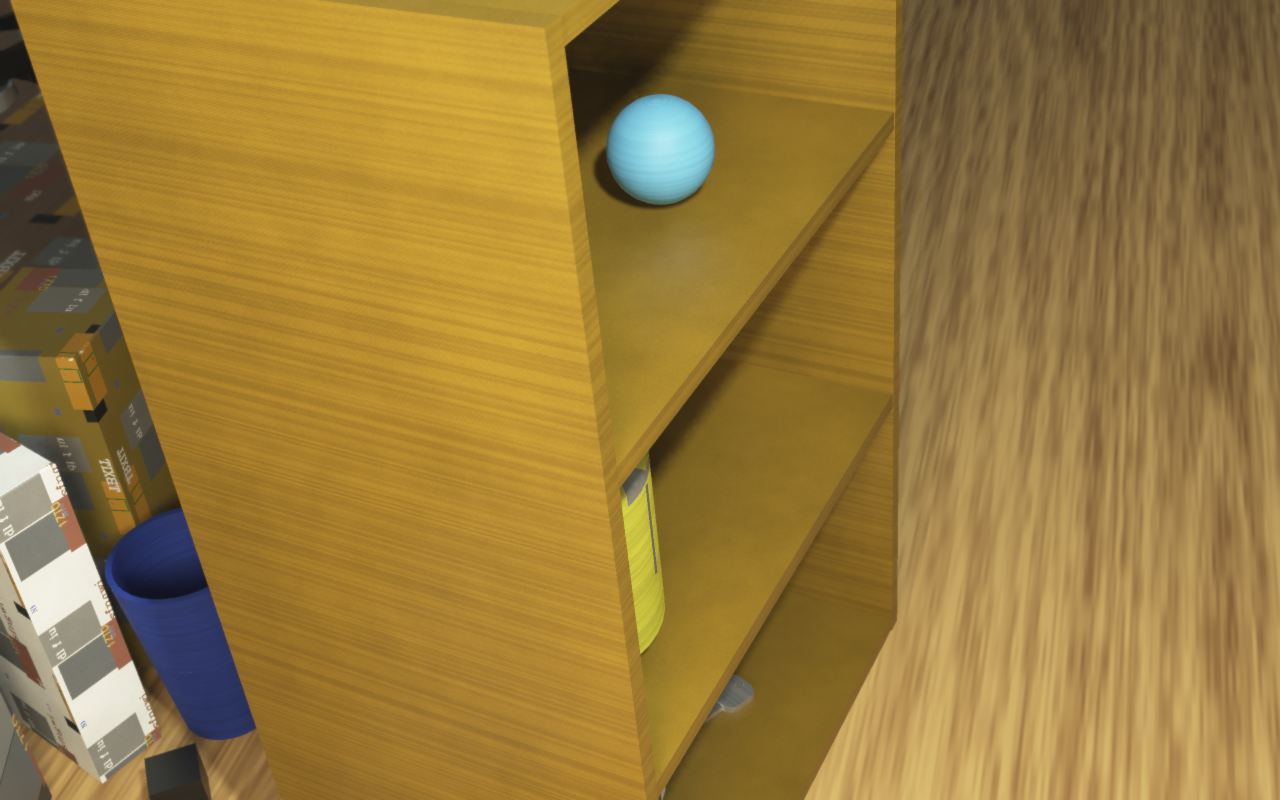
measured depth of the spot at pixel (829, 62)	25in
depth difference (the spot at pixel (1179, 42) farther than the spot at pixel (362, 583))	30in
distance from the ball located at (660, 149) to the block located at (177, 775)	15in
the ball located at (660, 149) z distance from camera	22in
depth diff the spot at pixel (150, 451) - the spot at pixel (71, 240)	-69in
